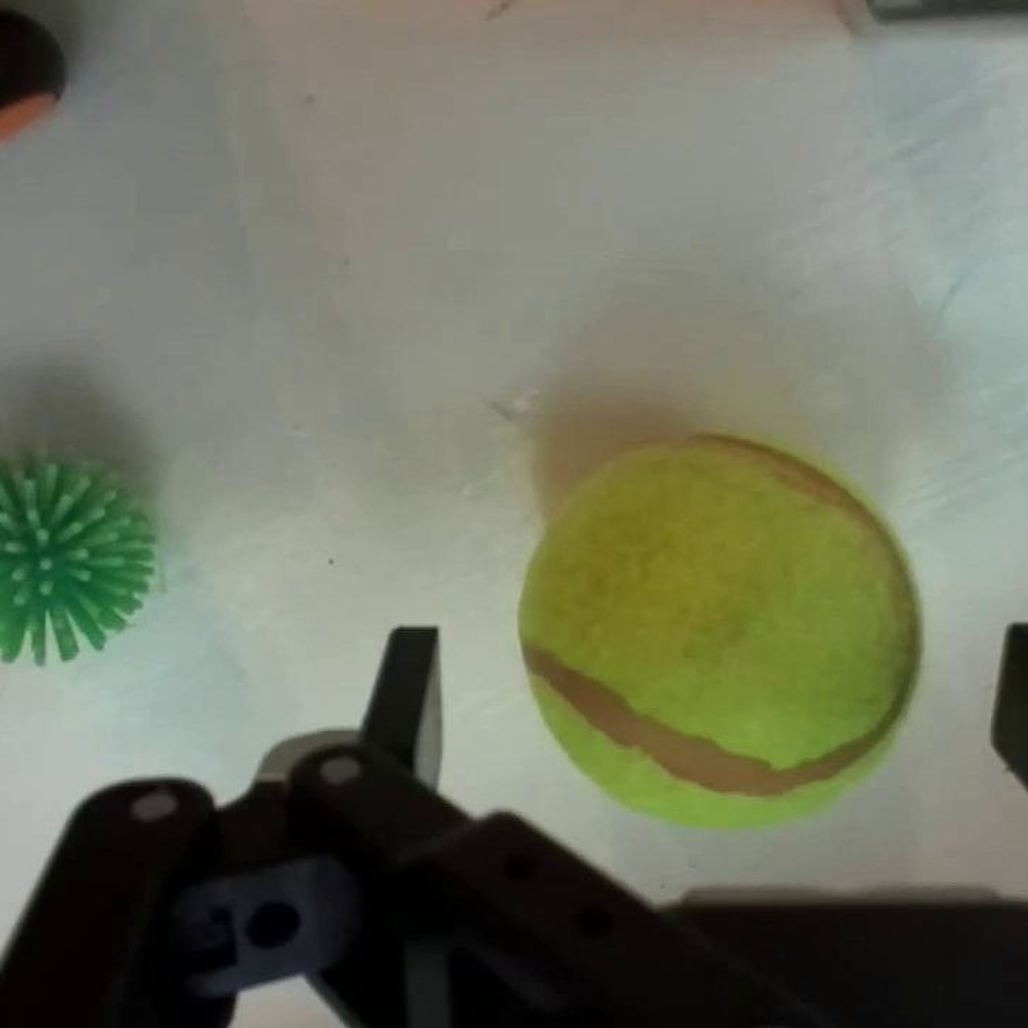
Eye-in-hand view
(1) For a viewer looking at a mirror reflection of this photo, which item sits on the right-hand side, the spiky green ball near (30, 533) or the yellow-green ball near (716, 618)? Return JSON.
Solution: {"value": "the spiky green ball"}
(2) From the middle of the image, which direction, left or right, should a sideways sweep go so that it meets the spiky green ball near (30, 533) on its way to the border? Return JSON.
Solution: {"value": "left"}
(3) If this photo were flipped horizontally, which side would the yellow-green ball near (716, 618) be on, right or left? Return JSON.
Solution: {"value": "left"}
